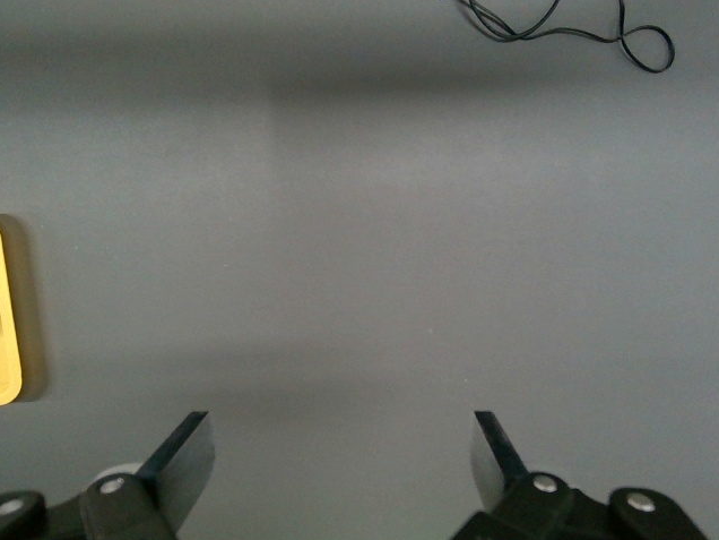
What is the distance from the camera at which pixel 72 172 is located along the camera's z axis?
0.586 meters

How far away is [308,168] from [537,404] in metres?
0.458

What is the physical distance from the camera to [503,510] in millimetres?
93

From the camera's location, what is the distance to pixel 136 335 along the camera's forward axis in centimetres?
61.0

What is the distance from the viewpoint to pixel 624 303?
0.595m

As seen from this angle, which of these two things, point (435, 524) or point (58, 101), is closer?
point (58, 101)

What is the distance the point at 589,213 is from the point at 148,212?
59.3cm

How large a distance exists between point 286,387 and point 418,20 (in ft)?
1.705

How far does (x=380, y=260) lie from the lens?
1.947 ft

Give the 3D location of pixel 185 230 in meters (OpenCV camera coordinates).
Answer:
(-0.235, -0.054, 0.592)

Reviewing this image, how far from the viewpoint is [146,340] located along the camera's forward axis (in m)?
0.610

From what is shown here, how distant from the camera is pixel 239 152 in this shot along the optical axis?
579 mm

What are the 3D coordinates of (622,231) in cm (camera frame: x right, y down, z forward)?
(35.5, -5.2, 58.4)

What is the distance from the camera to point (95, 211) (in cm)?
59.1

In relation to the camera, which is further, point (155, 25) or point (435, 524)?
point (435, 524)

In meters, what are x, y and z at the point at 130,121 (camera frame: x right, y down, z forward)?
(-0.303, -0.196, 0.577)

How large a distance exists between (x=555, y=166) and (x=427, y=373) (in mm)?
327

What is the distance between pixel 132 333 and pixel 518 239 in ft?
1.794

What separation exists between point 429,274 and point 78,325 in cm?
49.3

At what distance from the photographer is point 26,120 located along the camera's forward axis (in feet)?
1.899
